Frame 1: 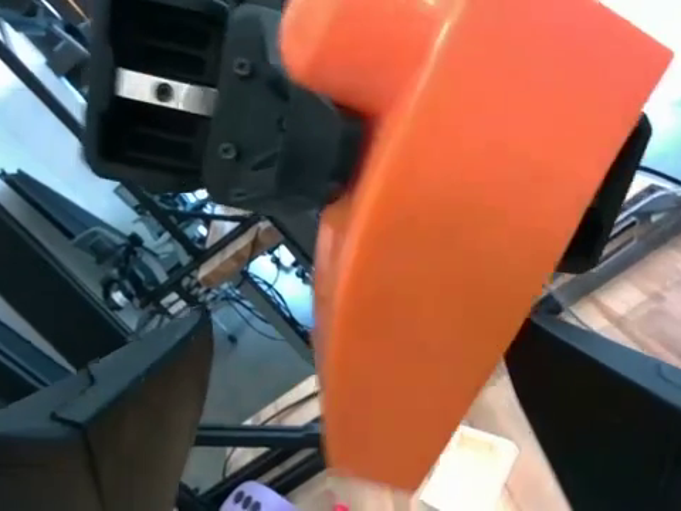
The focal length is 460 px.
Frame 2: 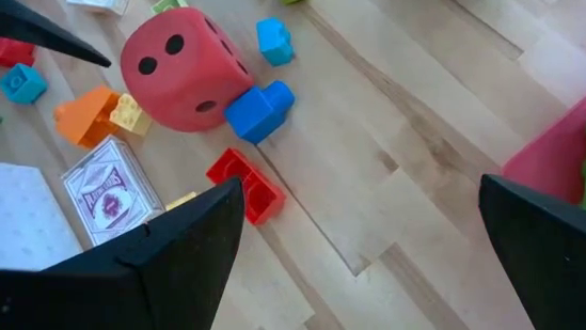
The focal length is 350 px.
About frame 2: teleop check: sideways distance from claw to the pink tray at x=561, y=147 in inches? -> My estimate is 6.5 in right.
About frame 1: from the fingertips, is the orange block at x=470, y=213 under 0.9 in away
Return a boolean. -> False
